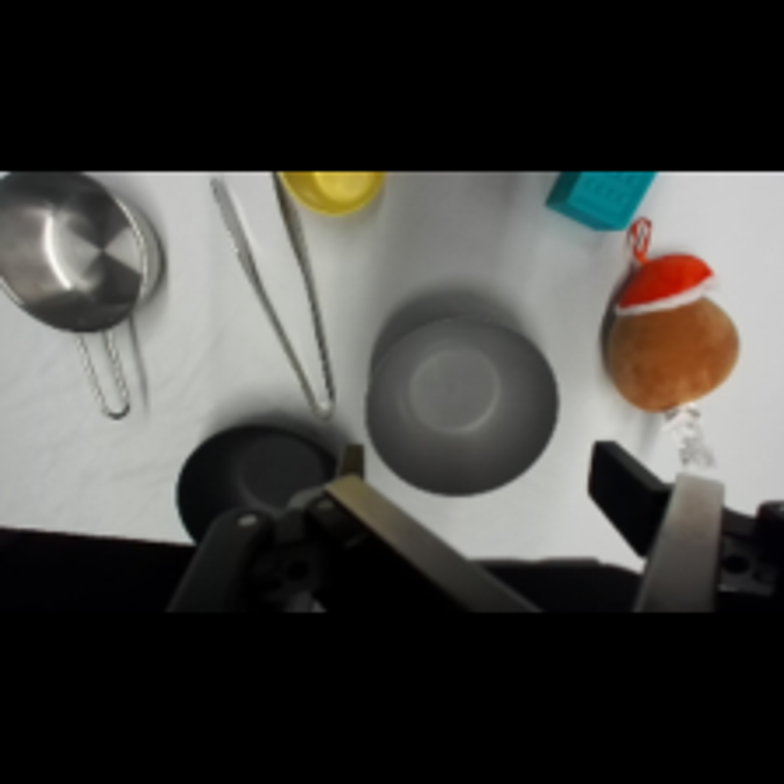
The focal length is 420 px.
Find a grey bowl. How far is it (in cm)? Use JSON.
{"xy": [460, 407], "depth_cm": 44.4}
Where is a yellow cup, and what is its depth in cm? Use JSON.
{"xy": [337, 194], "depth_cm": 37.6}
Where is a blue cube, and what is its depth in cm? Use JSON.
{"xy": [596, 201], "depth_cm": 33.7}
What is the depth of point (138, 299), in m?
0.363
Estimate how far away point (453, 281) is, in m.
0.404
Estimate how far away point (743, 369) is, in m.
0.434
